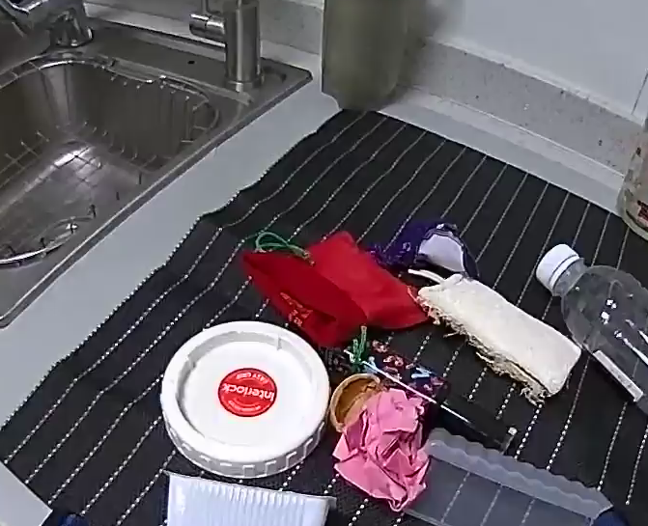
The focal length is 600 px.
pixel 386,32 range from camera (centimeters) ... 50.7
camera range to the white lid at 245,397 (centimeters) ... 32.4
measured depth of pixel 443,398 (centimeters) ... 32.6
